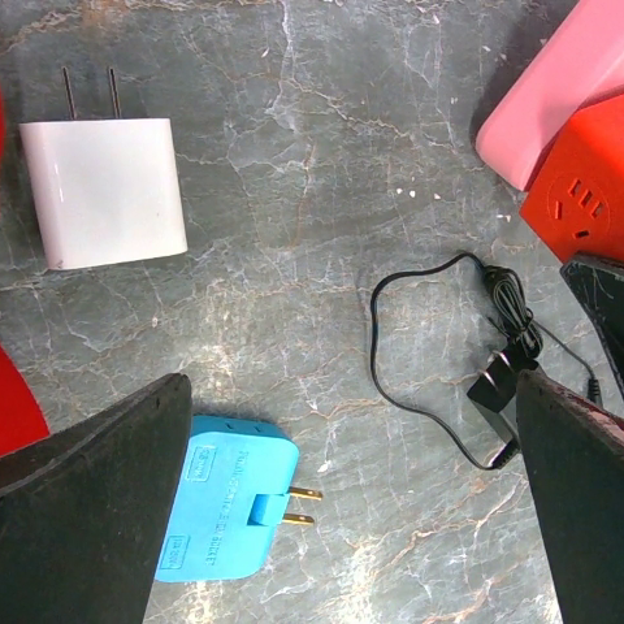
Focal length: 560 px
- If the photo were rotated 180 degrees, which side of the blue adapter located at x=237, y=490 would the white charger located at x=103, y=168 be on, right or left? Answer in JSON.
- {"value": "right"}
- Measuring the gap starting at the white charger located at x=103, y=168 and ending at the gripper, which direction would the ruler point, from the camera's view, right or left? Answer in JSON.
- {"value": "right"}
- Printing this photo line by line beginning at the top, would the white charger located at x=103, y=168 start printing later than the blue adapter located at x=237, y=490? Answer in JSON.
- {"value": "no"}
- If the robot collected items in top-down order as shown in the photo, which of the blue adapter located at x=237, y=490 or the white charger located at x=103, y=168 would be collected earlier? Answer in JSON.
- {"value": "the white charger"}
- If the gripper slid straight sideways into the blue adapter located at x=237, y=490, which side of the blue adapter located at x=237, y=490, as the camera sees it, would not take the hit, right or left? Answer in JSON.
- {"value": "left"}
